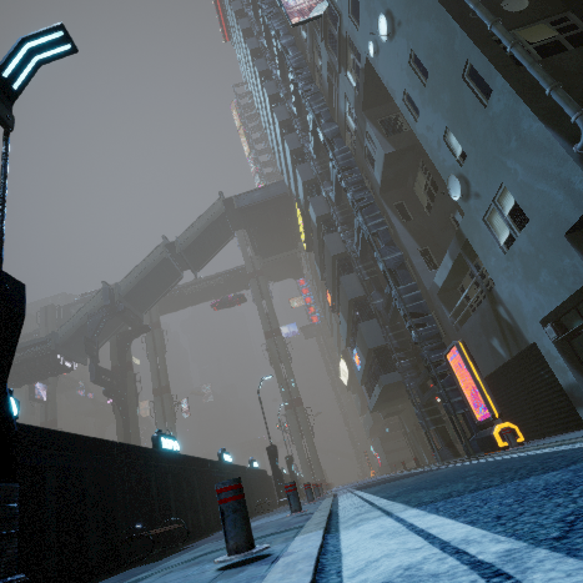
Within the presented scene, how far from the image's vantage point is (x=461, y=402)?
1468 cm

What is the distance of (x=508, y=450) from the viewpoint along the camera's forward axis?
11189 millimetres

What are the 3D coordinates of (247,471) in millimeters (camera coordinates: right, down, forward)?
(-2041, 8123, 17843)

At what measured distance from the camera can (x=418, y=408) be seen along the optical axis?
744 inches

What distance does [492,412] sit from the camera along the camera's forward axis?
12448 mm

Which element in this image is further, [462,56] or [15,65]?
[462,56]

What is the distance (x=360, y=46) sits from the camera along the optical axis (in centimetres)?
1821

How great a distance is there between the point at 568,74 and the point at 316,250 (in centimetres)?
2076

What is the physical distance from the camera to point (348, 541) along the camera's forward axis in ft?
9.88

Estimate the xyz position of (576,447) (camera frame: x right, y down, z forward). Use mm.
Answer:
(3990, 2216, 6081)

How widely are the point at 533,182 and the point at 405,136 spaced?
10.3 m

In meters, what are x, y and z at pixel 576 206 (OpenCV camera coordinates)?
(6.08, -1.83, 9.33)

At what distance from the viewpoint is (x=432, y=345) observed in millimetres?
15634

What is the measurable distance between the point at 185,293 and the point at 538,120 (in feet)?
169

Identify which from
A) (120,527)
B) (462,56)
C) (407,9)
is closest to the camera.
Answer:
(120,527)

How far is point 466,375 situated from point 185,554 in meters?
15.4

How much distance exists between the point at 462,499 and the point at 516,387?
41.7 ft

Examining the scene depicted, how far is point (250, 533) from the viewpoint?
125 inches

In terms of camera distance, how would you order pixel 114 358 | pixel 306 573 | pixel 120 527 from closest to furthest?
pixel 306 573, pixel 120 527, pixel 114 358

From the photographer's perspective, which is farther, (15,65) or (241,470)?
(241,470)

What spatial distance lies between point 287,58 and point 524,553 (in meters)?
26.4

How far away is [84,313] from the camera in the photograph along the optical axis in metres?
36.1

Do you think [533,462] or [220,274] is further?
[220,274]
